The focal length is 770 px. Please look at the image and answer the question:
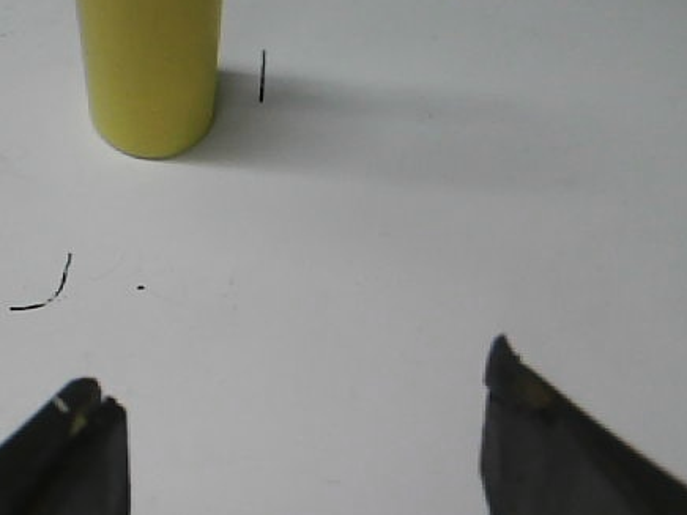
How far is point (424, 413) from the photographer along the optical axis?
0.356 m

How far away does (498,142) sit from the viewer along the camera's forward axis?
0.443 m

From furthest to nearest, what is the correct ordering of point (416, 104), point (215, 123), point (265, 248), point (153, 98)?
point (416, 104) > point (215, 123) > point (265, 248) > point (153, 98)

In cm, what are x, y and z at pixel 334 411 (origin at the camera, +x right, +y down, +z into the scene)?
(-0.4, 6.8, 34.7)

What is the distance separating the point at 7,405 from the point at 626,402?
0.278m

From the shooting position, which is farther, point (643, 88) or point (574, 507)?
point (643, 88)

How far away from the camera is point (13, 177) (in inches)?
14.51

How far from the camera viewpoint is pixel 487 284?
39.6 cm

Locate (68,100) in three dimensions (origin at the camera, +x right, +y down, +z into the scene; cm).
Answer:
(-14.5, -8.3, 39.7)

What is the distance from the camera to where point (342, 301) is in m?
0.375

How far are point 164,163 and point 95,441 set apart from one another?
30.6 centimetres

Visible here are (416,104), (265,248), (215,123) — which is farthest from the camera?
(416,104)

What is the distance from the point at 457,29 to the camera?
48.0cm

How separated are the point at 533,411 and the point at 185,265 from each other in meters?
0.286

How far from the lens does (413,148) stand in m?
0.429

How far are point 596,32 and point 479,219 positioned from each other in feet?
0.576

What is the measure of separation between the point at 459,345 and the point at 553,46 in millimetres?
220

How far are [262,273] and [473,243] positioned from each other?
0.112 metres

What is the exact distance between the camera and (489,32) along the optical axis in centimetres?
48.4

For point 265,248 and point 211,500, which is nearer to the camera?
point 211,500

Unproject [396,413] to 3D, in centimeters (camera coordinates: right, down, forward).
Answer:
(2.3, 6.9, 35.3)

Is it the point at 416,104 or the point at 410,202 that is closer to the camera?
the point at 410,202

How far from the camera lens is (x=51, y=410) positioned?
0.097m
